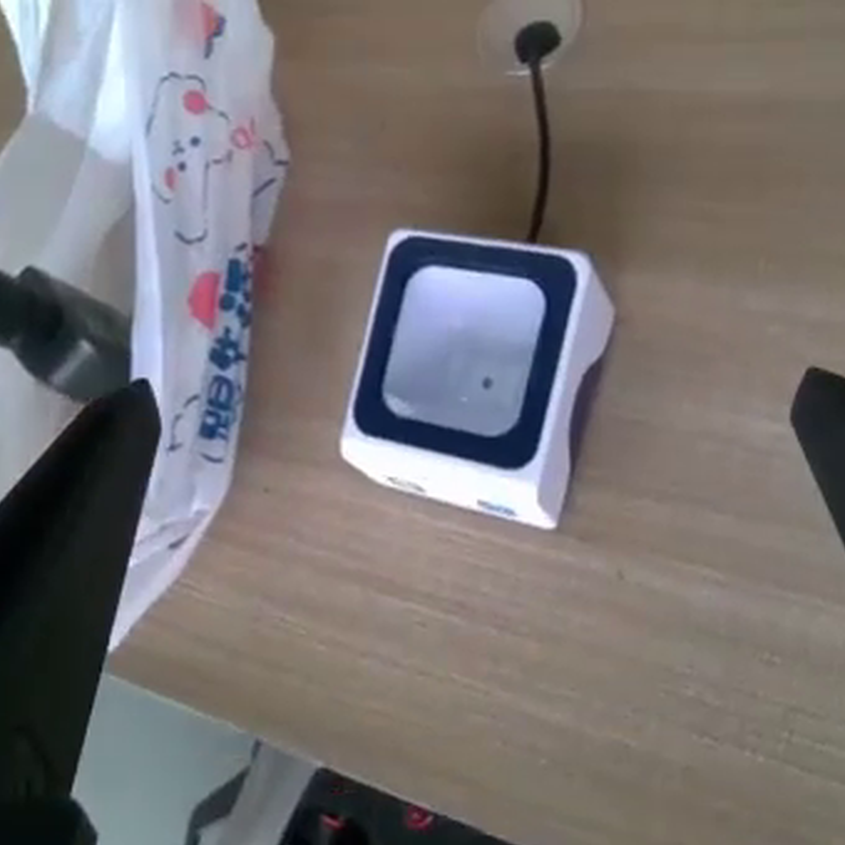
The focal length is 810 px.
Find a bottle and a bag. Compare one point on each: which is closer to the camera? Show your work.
Bottle: at (23, 311), depth: about 36.8 cm
Bag: at (73, 197), depth: about 49.1 cm
Comparison: 36.8 < 49.1
Closer to the camera: bottle
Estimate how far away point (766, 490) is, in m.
0.354
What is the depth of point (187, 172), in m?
0.392
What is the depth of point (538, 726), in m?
0.361
